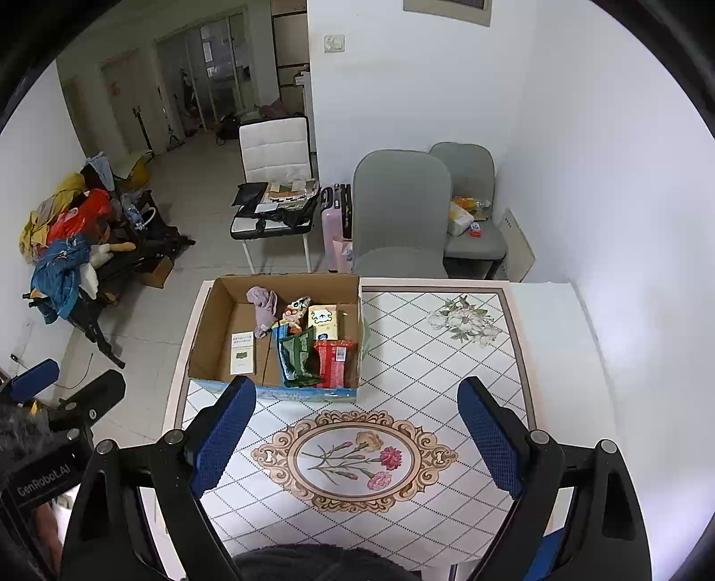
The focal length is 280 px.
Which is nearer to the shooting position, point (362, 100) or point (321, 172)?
point (362, 100)

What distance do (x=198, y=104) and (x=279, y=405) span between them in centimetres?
491.6

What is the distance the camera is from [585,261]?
677 millimetres

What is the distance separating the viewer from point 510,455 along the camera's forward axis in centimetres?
6.6

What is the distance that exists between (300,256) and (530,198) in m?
1.392

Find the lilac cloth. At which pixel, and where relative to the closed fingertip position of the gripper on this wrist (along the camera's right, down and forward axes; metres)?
[264,306], offset (-0.206, -0.028, 0.468)

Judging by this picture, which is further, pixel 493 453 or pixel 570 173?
pixel 570 173

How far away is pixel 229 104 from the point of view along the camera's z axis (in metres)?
3.155

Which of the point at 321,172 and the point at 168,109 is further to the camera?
the point at 168,109

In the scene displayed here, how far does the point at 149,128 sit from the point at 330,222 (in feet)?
14.286

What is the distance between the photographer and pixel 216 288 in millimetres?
584

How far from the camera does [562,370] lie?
0.555 metres

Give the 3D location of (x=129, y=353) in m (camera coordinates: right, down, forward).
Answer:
(-1.485, 0.332, 1.331)

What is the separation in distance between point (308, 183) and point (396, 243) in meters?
0.647

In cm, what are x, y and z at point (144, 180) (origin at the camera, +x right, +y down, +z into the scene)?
(-287.6, -166.5, 263.8)

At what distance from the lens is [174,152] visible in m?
3.171

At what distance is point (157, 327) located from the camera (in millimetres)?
1446

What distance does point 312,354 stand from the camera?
53.5 cm
